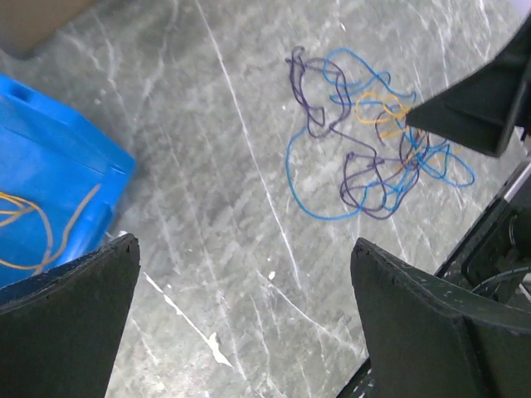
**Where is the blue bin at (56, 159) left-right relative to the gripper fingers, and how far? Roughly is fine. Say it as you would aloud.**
seventeen centimetres left

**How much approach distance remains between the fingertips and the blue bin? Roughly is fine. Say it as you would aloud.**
fourteen centimetres

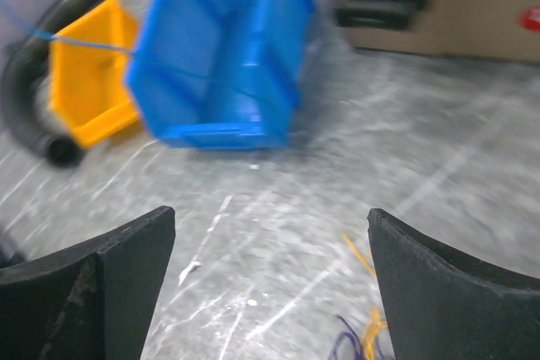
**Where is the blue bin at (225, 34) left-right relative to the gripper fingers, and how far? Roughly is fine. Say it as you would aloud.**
eight centimetres left

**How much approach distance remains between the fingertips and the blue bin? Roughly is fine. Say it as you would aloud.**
thirty-six centimetres

